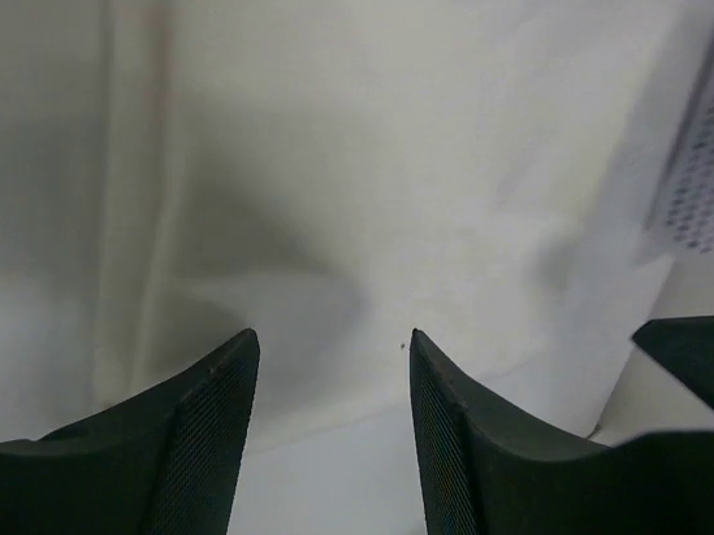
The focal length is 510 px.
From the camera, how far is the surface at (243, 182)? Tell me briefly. Close to 16.7 cm.
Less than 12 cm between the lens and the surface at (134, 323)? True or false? false
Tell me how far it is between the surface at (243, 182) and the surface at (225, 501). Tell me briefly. Around 9.8 cm, point to point.
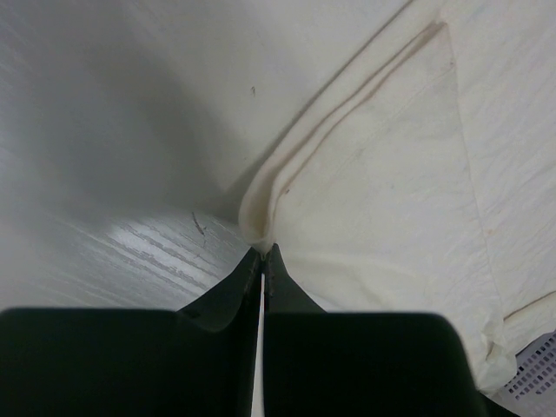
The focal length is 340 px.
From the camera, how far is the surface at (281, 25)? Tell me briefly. Close to 11.3 cm.
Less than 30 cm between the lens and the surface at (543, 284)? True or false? false
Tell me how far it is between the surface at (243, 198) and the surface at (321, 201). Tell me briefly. Around 4.2 cm, point to point.
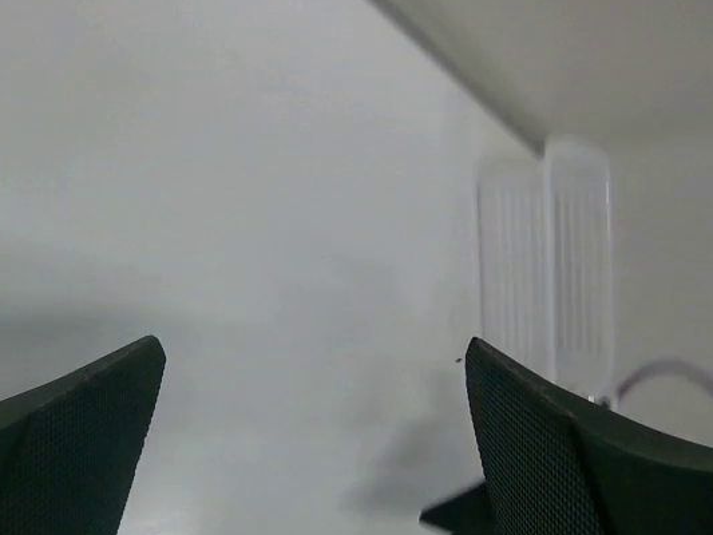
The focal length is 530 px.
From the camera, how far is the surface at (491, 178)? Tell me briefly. Close to 68.8 cm.
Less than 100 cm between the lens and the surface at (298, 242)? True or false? true
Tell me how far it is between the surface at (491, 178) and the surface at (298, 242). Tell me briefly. Around 34.4 cm, point to point.
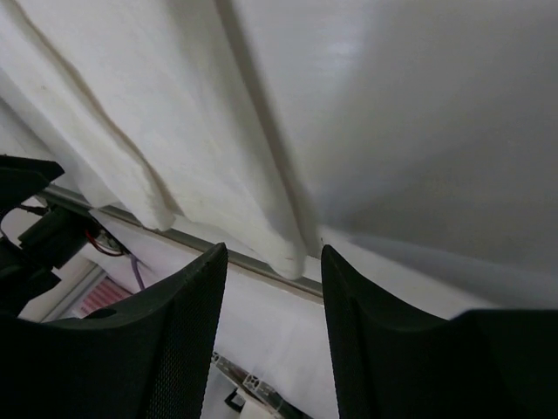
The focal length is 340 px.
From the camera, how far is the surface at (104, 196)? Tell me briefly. Close to 29.1 cm.
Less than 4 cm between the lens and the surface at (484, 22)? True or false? false
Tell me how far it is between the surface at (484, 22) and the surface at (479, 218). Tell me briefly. Around 6.0 cm, point to point.
